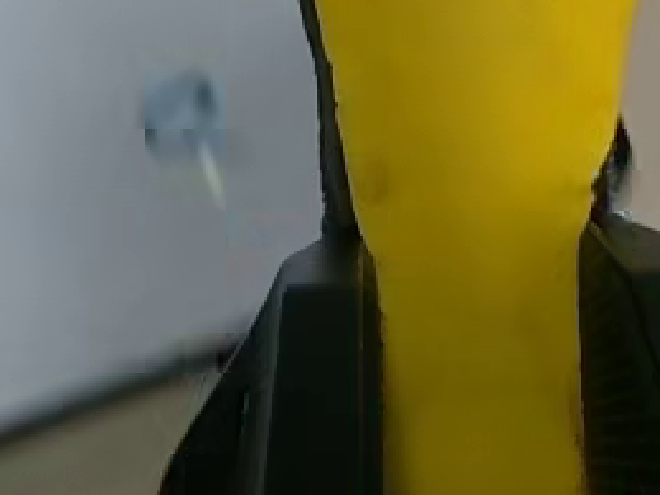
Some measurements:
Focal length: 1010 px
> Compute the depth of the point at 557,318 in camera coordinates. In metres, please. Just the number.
0.087
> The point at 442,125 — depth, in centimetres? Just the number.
8.9
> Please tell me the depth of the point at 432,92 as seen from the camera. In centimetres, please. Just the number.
8.9
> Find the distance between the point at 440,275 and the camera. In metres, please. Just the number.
0.087
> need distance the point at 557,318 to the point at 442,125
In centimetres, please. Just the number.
2.0
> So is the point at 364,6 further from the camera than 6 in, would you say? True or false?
false
